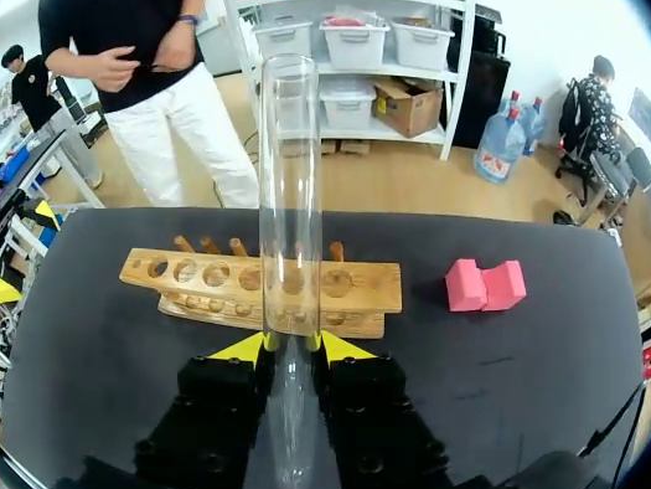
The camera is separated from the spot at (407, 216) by 31.7 cm.
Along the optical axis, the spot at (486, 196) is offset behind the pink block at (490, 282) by 109.2 cm.
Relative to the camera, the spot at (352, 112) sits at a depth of 131.5 cm.
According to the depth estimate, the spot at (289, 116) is 9.5 cm from the camera.
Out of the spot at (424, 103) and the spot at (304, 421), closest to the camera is the spot at (304, 421).
